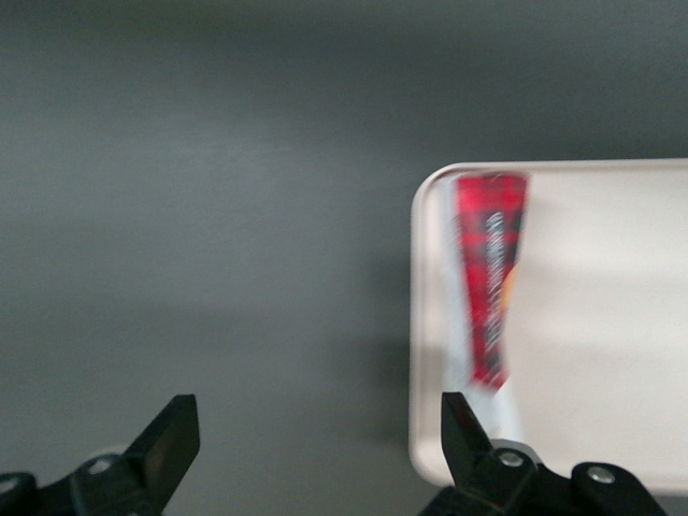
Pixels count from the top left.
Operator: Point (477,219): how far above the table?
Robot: 9.9 centimetres
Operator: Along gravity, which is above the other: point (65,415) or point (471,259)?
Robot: point (471,259)
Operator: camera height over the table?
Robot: 33.2 centimetres
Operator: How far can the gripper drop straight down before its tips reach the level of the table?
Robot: 18.1 centimetres
